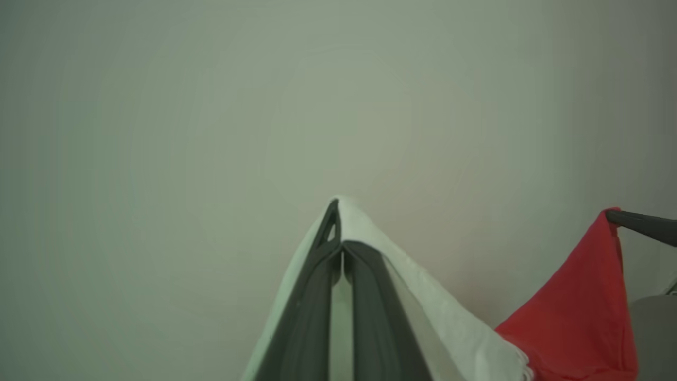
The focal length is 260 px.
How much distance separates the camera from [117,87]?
0.258 metres

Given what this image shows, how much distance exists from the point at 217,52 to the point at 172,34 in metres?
0.050

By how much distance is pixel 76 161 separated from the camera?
8.78 inches

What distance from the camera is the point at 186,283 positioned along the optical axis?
0.257 m

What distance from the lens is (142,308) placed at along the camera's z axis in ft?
0.797

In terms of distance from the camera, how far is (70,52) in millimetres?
254

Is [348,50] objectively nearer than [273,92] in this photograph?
No

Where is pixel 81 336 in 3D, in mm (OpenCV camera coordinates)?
(-236, 143, 225)

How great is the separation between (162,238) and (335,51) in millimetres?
314

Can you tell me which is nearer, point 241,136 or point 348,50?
point 241,136

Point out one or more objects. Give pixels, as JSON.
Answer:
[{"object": "garment", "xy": [455, 328]}]

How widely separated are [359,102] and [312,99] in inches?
2.95

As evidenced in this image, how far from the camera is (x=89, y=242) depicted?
0.227 m

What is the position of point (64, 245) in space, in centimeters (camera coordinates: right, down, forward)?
(-24.3, 5.7, 22.0)

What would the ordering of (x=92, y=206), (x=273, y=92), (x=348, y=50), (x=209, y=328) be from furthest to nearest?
(x=348, y=50) → (x=273, y=92) → (x=209, y=328) → (x=92, y=206)

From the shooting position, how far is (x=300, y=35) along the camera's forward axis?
342 millimetres

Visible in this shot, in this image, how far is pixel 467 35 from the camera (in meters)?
0.439

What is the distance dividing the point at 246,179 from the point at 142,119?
0.374 feet
